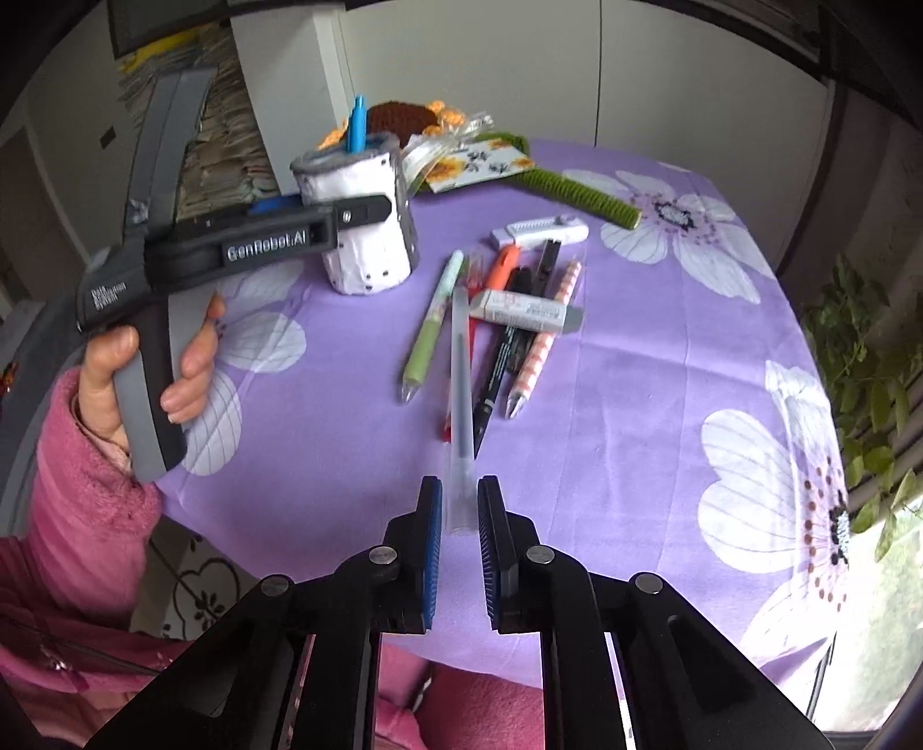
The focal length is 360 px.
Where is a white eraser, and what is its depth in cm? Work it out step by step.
Location: (525, 309)
Endpoints: (471, 301), (582, 323)
Span in pixels = sqrt((582 - 471)^2 + (323 - 301)^2) = 113 px
Actual span: about 6.3 cm
Depth = focal length * actual span / span in pixels = 360 * 6.3 / 113 = 20.1 cm
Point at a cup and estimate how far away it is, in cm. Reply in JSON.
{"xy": [368, 236], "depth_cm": 19.9}
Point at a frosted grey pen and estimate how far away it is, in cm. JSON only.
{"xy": [460, 404], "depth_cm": 15.5}
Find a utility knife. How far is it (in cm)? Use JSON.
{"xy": [539, 231], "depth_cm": 24.4}
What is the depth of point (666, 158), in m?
0.518
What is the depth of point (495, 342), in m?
0.198
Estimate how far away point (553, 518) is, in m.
0.143
